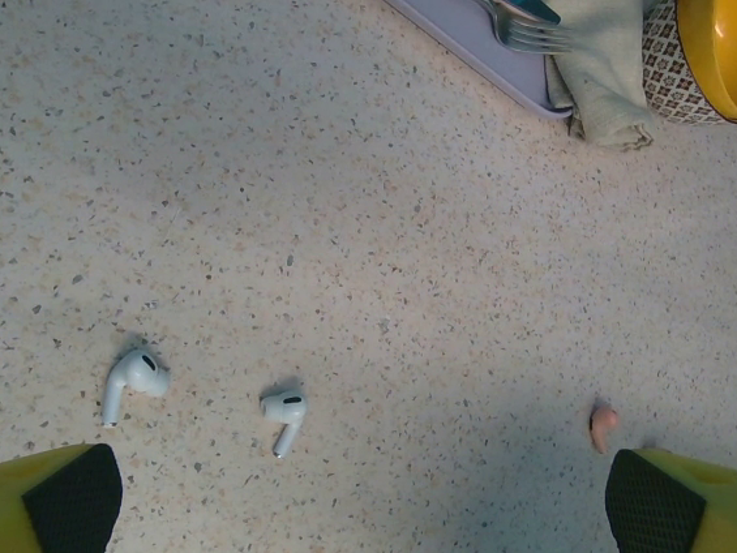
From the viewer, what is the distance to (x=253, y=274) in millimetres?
244

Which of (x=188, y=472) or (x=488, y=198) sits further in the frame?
(x=488, y=198)

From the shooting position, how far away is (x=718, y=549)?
6.7 centimetres

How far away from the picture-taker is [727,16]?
1.248 ft

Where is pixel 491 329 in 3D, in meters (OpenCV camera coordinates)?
(0.076, 0.033, 0.316)

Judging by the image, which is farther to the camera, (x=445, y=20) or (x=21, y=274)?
(x=445, y=20)

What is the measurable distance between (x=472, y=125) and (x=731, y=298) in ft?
1.038

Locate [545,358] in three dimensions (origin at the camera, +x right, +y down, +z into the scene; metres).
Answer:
(0.118, 0.054, 0.338)

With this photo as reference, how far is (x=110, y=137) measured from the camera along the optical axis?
218mm

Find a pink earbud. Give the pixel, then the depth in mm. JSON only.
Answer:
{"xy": [604, 425], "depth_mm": 348}

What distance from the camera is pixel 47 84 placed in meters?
0.207

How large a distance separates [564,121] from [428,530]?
286 mm

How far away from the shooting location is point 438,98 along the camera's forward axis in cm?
31.1

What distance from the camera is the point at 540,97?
1.152 ft

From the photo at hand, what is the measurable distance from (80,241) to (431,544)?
0.781 feet

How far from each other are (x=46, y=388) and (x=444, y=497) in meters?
0.211

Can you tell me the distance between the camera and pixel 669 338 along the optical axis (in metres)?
0.410

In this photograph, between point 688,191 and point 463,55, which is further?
point 688,191
